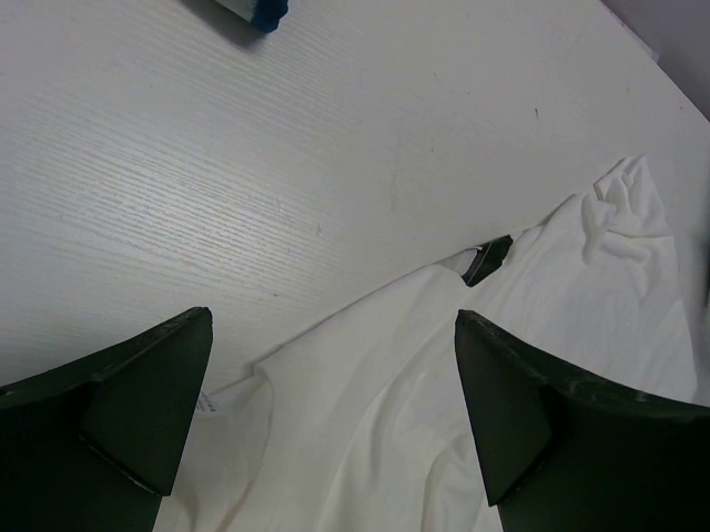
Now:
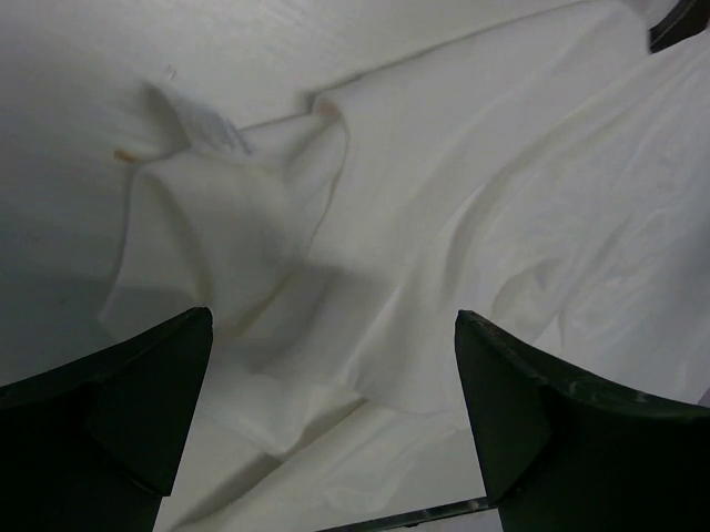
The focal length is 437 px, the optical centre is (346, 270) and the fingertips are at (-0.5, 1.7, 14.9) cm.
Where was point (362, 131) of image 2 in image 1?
[280, 384]
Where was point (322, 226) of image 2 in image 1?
[267, 446]
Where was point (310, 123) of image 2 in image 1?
[252, 381]
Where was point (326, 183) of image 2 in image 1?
[266, 417]
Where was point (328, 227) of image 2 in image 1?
[272, 445]
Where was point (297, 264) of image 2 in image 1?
[255, 474]
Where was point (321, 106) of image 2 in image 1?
[257, 371]
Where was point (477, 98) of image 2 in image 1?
[358, 342]
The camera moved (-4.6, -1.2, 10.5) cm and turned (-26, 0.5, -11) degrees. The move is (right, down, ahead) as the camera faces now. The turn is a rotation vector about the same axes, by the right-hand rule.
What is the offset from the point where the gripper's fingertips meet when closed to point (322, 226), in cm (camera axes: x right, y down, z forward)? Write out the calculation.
Same point in image 1: (267, 446)
Lens distortion: small
Corrected for the turn = (267, 446) rotated by (26, -0.5, 11) degrees = (256, 223)
Parallax in x = 256 - 322 = -66 px
Pixels from centre = 256 - 346 = -90 px
Depth = (focal length · move right - pixels from centre · move ahead) / parallax = (437 · (-4.6) - (-90) · 10.5) / (-66) = (-2010.2 - (-945)) / (-66) = -1065.2 / (-66) = 16.1 cm
Right of the camera = (x - centre x) · depth / focal length = (322 - 346) · 16.1 / 437 = -0.9 cm
Down from the camera = (y - centre y) · depth / focal length = (226 - 270) · 16.1 / 437 = -1.6 cm
From the fingertips = (right, down, depth) - fingertips = (-0.9, -1.6, 16.1) - (-0.5, 1.7, 14.9) = (-0.4, -3.3, 1.2) cm
If I closed now, would that point be between the fingertips? no
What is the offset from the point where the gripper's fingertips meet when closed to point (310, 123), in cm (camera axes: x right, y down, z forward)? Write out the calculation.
Same point in image 1: (252, 381)
Lens distortion: small
Corrected for the turn = (252, 381) rotated by (26, -0.5, 11) degrees = (248, 160)
Parallax in x = 248 - 310 = -62 px
Pixels from centre = 248 - 346 = -98 px
Depth = (focal length · move right - pixels from centre · move ahead) / parallax = (437 · (-4.6) - (-98) · 10.5) / (-62) = (-2010.2 - (-1029)) / (-62) = -981.2 / (-62) = 15.8 cm
Right of the camera = (x - centre x) · depth / focal length = (310 - 346) · 15.8 / 437 = -1.3 cm
Down from the camera = (y - centre y) · depth / focal length = (123 - 270) · 15.8 / 437 = -5.3 cm
From the fingertips = (right, down, depth) - fingertips = (-1.3, -5.3, 15.8) - (-0.5, 1.7, 14.9) = (-0.8, -7.0, 0.9) cm
If I closed now, would that point be between the fingertips? no
